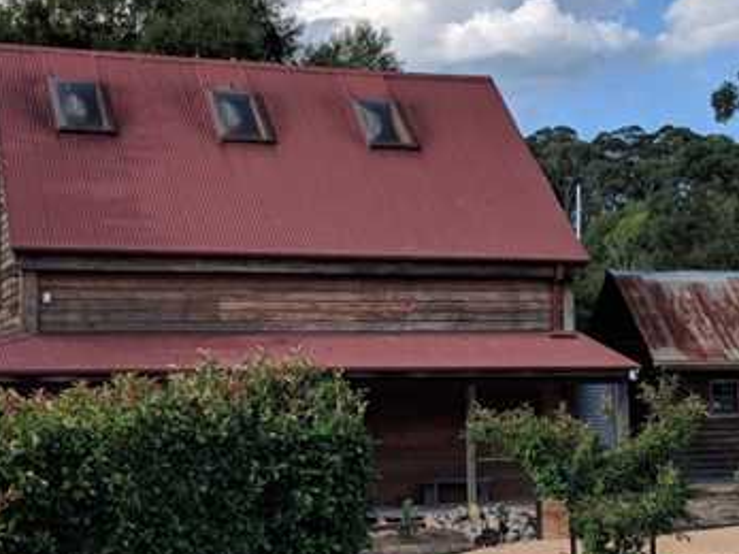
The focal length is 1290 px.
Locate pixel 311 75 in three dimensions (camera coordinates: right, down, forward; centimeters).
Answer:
(-119, -418, 2738)

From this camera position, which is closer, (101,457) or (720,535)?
(101,457)

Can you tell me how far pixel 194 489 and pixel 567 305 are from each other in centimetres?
1484

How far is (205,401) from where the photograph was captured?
11.3 meters

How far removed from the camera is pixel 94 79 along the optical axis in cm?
2545

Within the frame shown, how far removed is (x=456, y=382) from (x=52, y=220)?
745 centimetres

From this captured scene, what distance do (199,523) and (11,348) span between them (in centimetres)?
1053

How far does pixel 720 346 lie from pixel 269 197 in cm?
999

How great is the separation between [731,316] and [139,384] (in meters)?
18.9

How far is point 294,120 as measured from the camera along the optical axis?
26126 millimetres

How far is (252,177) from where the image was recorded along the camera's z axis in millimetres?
24326

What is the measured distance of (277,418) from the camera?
1160cm

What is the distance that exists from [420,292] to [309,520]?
12196 mm

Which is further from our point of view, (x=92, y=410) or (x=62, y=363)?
(x=62, y=363)

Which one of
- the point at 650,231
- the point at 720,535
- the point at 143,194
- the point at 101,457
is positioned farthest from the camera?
the point at 650,231

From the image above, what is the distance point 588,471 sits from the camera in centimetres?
1076

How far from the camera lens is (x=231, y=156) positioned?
81.1 ft

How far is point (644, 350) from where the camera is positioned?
87.8 feet

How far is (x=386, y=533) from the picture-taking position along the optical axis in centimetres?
1797

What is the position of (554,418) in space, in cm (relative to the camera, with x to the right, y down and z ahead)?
(167, 128, 1156)

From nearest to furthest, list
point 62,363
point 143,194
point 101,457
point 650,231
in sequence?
point 101,457 < point 62,363 < point 143,194 < point 650,231

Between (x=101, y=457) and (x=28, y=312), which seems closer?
(x=101, y=457)

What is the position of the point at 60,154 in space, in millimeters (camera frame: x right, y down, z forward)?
(-5550, -2183, 23599)
